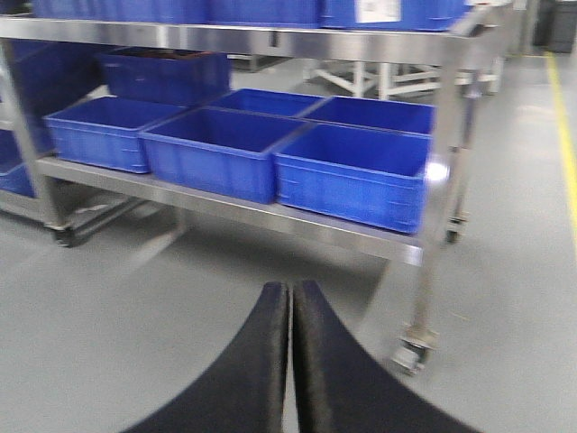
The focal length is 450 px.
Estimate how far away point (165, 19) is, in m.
1.22
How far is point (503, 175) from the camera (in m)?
2.37
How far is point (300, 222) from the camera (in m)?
1.21
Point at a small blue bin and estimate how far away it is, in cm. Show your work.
Pixel: (183, 81)
Edges: (104, 73), (229, 81)
Size in the image = √((229 - 104)² + (81 - 73)²) = 125 px
Physical size ≈ 50.3 cm
Depth = focal length · physical size / size in the image = 450 · 50.3 / 125 = 181.1 cm
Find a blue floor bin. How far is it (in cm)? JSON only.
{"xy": [357, 175], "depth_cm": 114.3}
